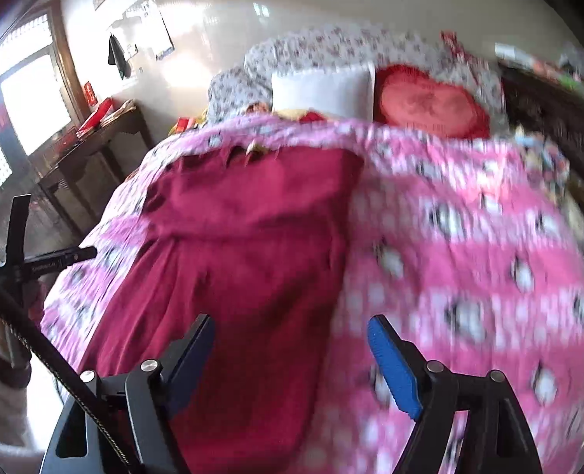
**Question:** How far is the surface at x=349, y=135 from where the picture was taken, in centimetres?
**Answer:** 45.1cm

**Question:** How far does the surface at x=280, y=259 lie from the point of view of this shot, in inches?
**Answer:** 10.7in

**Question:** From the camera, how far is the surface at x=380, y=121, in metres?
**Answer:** 0.734m

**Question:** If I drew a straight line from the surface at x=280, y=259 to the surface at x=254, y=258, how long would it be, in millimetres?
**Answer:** 35mm

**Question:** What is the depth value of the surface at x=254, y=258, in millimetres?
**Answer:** 285mm

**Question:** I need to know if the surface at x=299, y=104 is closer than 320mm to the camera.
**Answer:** No

